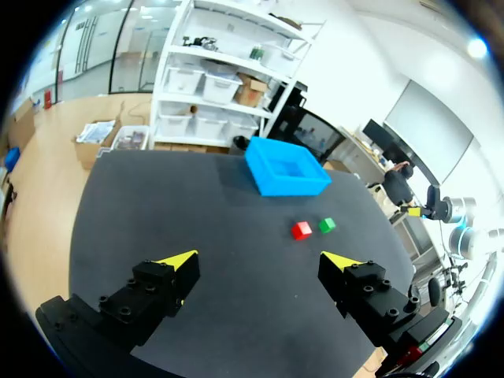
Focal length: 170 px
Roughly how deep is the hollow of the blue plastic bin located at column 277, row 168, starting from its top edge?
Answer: 6.9 cm
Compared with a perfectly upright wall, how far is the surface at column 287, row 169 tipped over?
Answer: 88°
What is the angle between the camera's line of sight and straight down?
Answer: 49°
